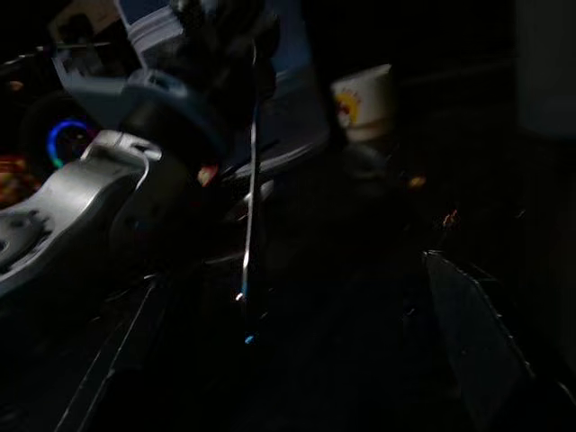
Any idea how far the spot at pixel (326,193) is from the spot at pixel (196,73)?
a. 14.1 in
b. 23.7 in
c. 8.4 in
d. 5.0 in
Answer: c.
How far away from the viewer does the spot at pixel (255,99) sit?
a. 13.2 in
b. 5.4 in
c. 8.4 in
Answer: c.
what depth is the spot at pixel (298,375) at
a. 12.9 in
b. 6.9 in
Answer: b.
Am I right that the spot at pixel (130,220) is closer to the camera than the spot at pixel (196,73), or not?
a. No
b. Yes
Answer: b.
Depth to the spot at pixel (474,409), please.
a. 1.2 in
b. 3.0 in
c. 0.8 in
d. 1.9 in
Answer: b.
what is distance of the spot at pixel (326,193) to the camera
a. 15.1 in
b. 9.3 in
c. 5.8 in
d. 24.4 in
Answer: a.
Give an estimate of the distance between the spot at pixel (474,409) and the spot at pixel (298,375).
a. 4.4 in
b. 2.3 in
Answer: a.
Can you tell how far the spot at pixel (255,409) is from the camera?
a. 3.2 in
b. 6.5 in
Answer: b.
